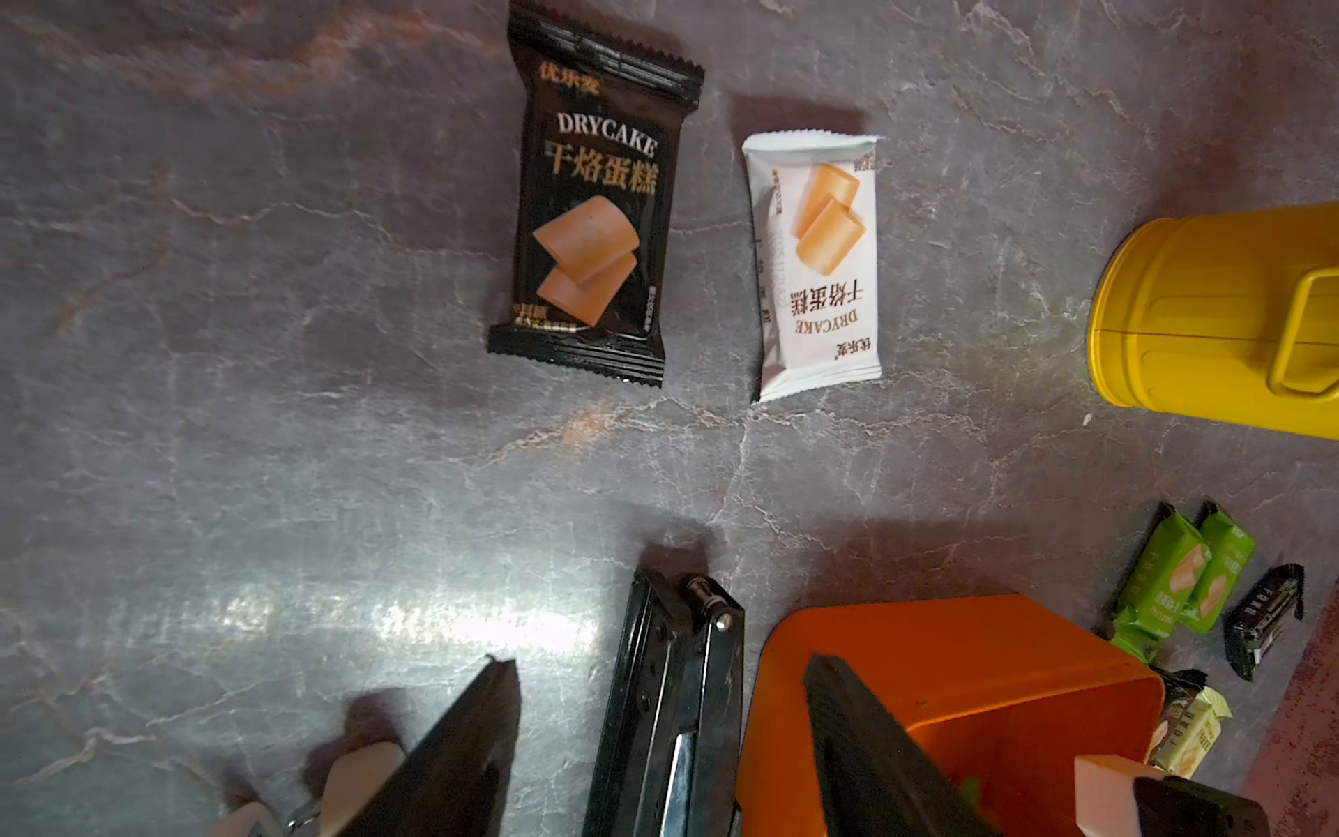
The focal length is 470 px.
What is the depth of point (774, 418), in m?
0.183
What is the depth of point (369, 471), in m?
0.137
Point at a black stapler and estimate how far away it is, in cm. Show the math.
Pixel: (674, 724)
Endpoints: (607, 701), (741, 718)
Size in pixels = √((741 - 607)² + (718 - 701)²) = 135 px
Physical size ≈ 5.0 cm
Depth = focal length × physical size / size in pixels = 470 × 5.0 / 135 = 17.4 cm
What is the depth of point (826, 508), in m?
0.201
